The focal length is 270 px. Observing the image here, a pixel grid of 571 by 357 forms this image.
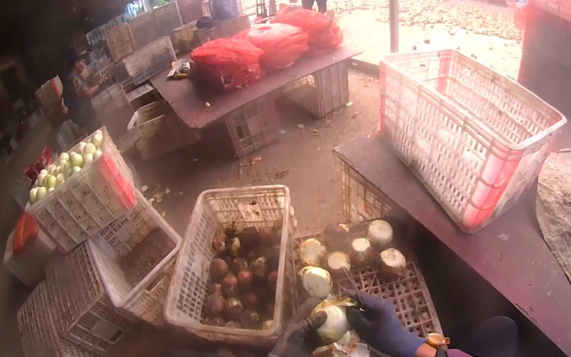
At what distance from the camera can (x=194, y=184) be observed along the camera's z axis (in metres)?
1.278

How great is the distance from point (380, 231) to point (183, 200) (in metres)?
0.949

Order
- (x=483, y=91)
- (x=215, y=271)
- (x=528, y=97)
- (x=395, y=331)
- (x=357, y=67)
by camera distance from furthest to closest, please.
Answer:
(x=357, y=67) > (x=215, y=271) > (x=483, y=91) > (x=528, y=97) > (x=395, y=331)

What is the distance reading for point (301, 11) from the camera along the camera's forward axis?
51.05 inches

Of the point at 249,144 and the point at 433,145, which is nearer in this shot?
the point at 433,145

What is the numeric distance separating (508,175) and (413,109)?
272 mm

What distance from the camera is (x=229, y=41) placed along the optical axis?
4.026 ft

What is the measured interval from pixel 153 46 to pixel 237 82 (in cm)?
111.5

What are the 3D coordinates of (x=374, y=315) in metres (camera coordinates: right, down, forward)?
(0.125, 0.200, 0.335)

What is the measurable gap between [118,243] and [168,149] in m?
0.605

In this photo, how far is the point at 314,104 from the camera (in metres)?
1.387

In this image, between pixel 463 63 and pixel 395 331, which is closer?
pixel 395 331

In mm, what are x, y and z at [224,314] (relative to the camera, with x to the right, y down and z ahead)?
(-202, 431, 759)

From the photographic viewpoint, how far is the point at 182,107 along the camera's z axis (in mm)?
1171

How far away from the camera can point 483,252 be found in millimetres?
442

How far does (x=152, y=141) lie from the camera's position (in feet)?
4.646

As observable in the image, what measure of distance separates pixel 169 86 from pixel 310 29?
0.875m

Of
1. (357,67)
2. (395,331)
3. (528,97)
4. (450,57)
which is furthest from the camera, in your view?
(357,67)

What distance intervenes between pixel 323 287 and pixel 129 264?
0.984 m

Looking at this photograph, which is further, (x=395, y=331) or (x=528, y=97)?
(x=528, y=97)

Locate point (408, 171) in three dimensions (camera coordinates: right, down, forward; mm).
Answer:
(318, -16, 643)

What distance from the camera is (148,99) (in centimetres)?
168.8

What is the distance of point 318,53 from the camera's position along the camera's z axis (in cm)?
121.1
